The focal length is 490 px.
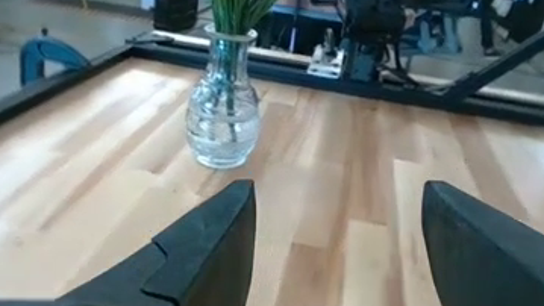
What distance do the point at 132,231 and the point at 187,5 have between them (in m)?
3.61

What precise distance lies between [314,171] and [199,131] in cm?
12.6

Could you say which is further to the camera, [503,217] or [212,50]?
[212,50]

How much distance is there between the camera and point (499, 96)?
78.4cm

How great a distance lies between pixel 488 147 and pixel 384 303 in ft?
1.16

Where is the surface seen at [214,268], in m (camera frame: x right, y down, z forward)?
(-0.008, 0.016, 0.072)

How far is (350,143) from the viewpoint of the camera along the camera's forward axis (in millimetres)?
583

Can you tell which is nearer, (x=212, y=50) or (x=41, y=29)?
(x=212, y=50)

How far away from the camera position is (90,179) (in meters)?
0.45

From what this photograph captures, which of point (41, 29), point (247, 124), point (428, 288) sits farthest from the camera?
point (41, 29)

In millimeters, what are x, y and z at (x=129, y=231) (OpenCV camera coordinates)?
(-109, 60, 390)

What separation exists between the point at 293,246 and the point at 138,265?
1.092ft

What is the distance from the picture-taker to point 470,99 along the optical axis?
0.73 meters

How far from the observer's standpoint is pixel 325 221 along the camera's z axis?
42.8cm

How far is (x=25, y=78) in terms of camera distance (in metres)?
0.69

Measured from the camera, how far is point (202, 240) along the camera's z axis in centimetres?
7.6

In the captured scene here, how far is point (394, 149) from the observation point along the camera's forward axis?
22.97 inches

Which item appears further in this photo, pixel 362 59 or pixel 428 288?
pixel 362 59

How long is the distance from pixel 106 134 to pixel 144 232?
0.18m

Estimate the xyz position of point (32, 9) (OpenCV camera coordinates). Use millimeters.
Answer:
(-2186, -1314, 4522)

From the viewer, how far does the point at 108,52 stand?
29.42 inches

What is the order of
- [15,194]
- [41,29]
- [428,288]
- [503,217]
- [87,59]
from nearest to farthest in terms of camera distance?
[503,217], [428,288], [15,194], [87,59], [41,29]

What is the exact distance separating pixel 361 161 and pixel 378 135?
8.2cm
